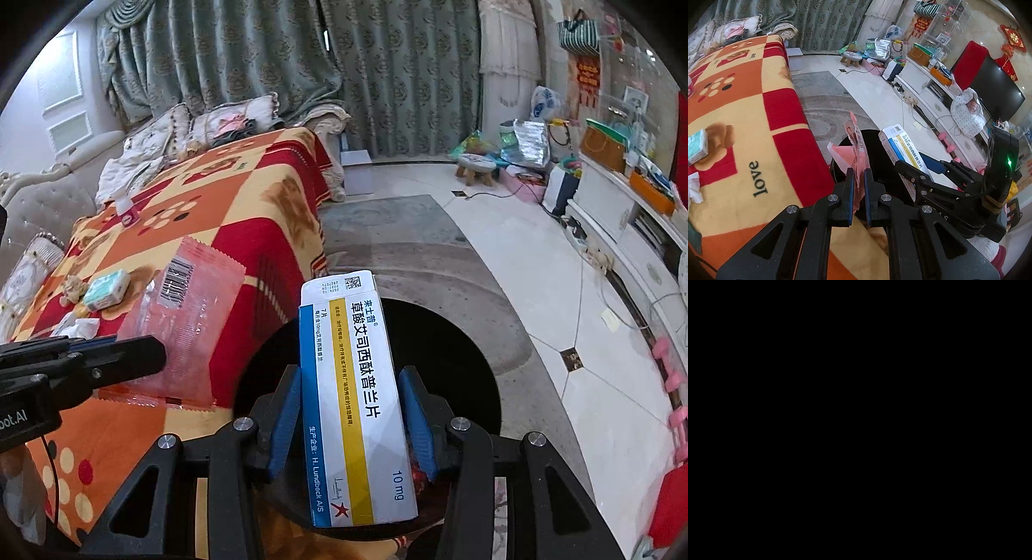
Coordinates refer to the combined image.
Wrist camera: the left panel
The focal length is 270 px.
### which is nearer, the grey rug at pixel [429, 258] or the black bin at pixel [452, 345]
The black bin.

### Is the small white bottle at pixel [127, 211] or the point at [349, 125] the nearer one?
The small white bottle at pixel [127, 211].

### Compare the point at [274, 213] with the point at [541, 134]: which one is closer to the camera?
The point at [274, 213].

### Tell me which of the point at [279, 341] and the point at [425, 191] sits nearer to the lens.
The point at [279, 341].

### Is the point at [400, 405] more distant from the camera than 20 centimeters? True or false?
False.

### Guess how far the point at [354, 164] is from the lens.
Approximately 128.1 centimeters.

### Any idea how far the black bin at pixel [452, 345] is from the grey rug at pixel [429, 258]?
Approximately 82.1 centimeters.

